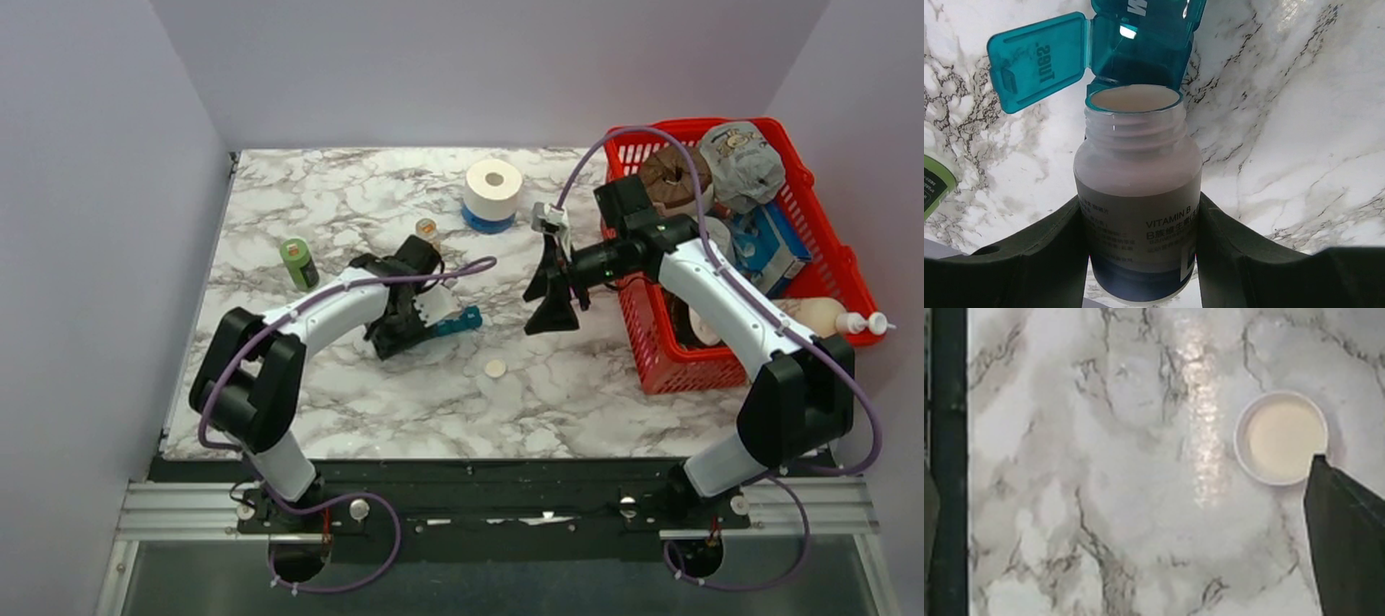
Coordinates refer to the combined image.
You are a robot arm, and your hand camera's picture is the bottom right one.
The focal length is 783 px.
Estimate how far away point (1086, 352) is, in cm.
38.0
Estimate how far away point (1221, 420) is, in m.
0.35
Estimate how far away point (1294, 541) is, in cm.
32.5
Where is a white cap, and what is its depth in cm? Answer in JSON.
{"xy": [1280, 438], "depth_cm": 33.6}
